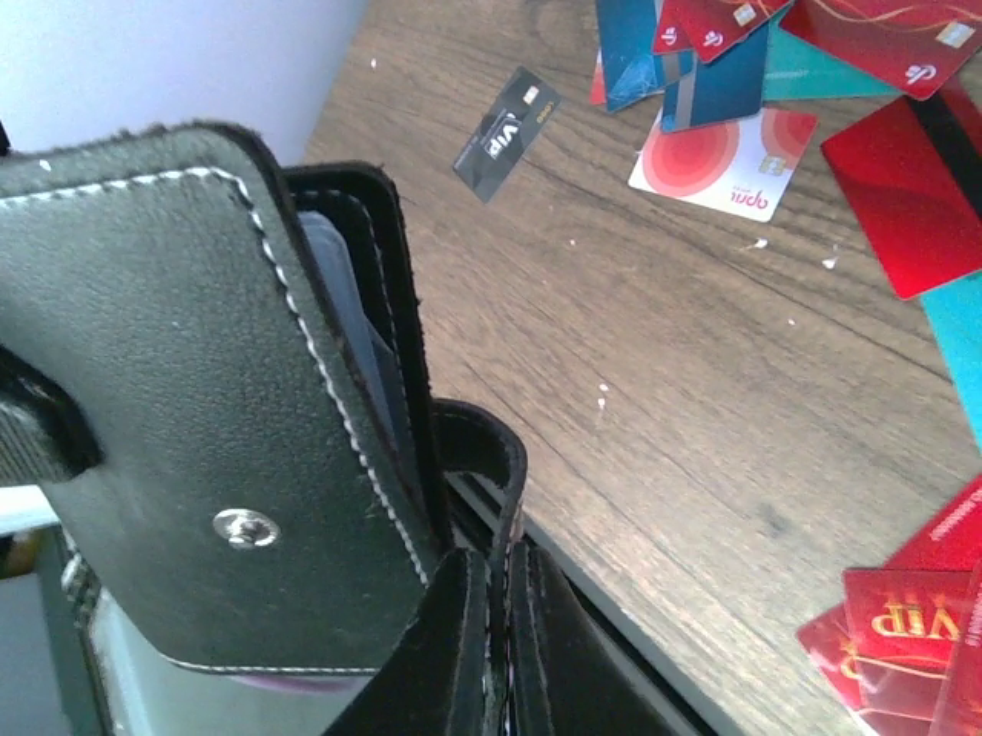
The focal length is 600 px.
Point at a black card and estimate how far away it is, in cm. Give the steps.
Position in the image: (527, 103)
Endpoints: (468, 184), (541, 82)
Span in the image = sqrt((541 - 468)^2 + (184 - 82)^2) = 125 px
Physical span ≈ 8.3 cm
Depth = focal length * physical span / span in the image = 600 * 8.3 / 125 = 39.8 cm
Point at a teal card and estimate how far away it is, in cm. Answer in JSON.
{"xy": [803, 72], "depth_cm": 28.9}
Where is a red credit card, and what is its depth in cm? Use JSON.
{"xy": [906, 164], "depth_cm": 25.6}
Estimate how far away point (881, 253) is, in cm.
25.8
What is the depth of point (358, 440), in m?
0.075
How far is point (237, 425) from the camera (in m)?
0.076
